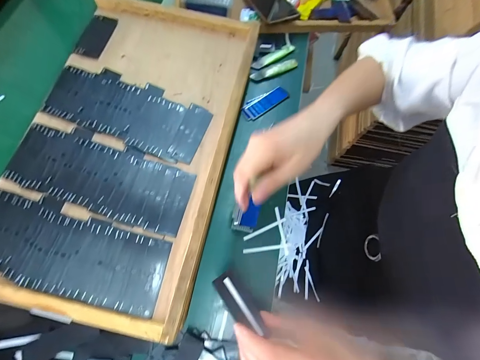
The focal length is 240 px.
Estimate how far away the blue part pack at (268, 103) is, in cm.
47.4
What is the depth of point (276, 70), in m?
0.498
